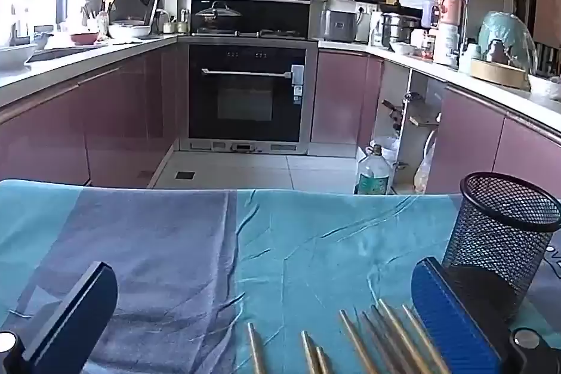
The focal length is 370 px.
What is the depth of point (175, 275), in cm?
27.5
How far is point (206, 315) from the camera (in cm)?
24.0
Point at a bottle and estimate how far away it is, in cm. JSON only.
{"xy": [373, 179], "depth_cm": 180.1}
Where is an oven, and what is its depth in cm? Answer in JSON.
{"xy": [247, 93], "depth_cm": 237.8}
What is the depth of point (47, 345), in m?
0.062
